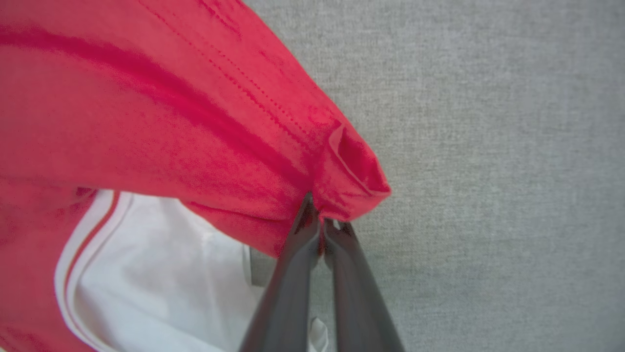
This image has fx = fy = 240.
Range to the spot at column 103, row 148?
around 0.096 m
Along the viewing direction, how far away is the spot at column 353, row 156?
around 0.101 m
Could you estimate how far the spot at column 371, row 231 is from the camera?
around 0.115 m
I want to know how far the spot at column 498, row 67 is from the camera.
around 0.104 m
